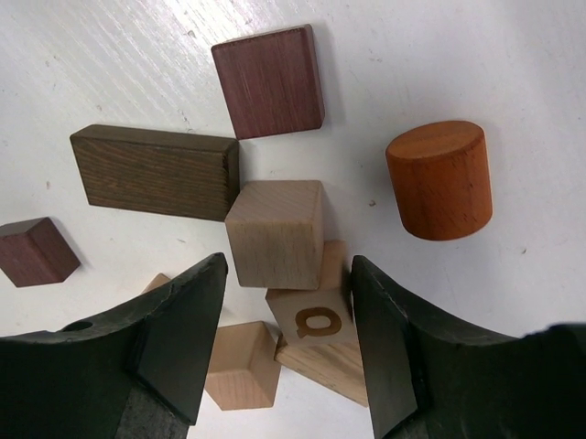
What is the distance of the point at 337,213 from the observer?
0.478ft

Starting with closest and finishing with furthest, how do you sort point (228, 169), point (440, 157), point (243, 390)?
point (440, 157)
point (228, 169)
point (243, 390)

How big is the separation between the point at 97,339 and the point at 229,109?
0.254 ft

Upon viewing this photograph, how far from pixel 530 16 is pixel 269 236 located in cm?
10.1

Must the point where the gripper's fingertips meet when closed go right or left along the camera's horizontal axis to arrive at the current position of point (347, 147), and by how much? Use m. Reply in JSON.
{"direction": "right", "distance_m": 0.022}

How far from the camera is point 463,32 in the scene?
0.347 ft

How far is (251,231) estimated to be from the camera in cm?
12.0

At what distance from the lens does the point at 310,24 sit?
0.111 meters

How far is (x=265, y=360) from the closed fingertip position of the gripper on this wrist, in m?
0.063

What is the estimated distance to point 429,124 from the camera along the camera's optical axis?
120mm

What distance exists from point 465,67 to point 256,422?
0.244 meters

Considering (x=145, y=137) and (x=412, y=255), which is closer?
(x=145, y=137)

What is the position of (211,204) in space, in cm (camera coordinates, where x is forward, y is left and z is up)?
(13.5, 3.3, 0.5)

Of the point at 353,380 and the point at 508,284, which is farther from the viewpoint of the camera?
the point at 353,380

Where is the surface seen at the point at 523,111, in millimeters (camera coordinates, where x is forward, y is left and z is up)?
(115, -72, 34)

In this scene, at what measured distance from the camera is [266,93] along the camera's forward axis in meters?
0.110

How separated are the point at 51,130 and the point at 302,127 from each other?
4.15 inches

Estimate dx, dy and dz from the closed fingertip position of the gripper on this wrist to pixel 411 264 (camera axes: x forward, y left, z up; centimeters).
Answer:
(0.5, -5.3, -0.2)

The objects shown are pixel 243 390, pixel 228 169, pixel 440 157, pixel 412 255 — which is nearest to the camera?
pixel 440 157

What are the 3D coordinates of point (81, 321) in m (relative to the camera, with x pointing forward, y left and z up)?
(0.082, 0.050, -0.024)

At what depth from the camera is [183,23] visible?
0.115 meters

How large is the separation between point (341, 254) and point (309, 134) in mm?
49

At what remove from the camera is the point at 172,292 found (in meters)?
0.101

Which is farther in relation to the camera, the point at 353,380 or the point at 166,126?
the point at 353,380

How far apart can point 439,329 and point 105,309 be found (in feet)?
0.622

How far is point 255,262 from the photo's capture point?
12.7cm

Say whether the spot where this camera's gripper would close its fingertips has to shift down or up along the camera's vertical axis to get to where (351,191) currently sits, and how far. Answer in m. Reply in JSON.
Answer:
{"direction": "up", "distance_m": 0.028}
